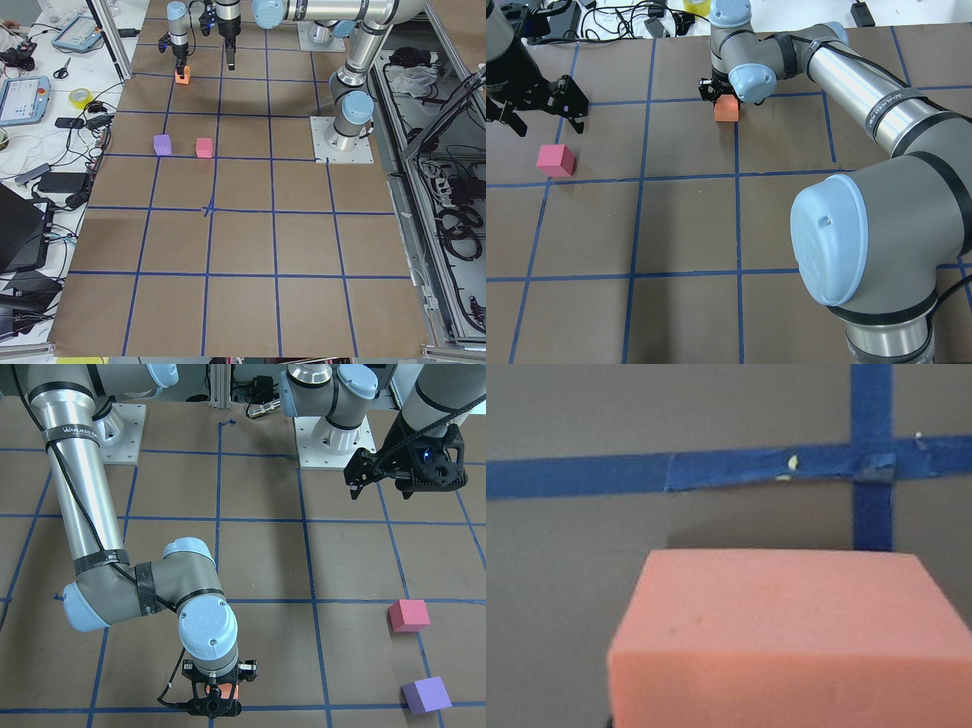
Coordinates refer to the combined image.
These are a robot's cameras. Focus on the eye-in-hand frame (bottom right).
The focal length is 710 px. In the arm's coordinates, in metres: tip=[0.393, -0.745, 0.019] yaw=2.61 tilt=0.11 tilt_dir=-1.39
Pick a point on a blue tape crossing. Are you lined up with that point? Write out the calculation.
Blue tape crossing: at (869, 466)
Going straight down, the gripper lands at: (780, 721)
Gap right in the image ≈ 0.022 m
Gap up in the image ≈ 0.058 m
Image right, in the arm's axes = (cos(yaw), sin(yaw)) = (cos(2.61), sin(2.61)) = (-0.862, 0.507)
Image up, in the arm's axes = (-sin(yaw), cos(yaw)) = (-0.507, -0.862)
Move = gap right × image right + gap up × image up = 0.022 × (-0.862, 0.507) + 0.058 × (-0.507, -0.862) = (-0.048, -0.039) m
Goal = tip + move = (0.393, -0.745) + (-0.048, -0.039) = (0.345, -0.784) m
Distance to move = √((-0.048)² + (-0.039)²) = 0.062 m
Lined up (within 0.02 m)? 0.062 ≥ 0.02, so no
